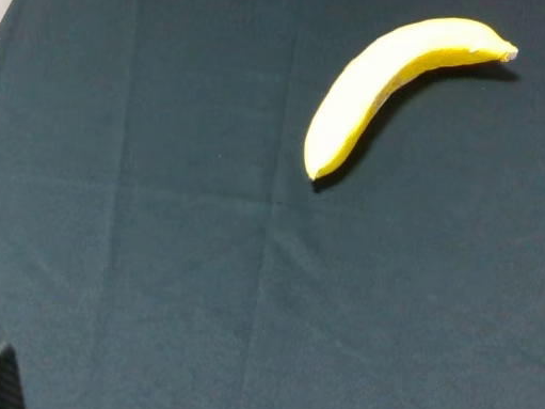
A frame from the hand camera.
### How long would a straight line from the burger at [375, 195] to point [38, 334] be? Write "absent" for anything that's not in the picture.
absent

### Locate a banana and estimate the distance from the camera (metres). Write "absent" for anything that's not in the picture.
[390, 79], 0.447 m

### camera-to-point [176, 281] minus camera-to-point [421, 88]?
-0.096 m.

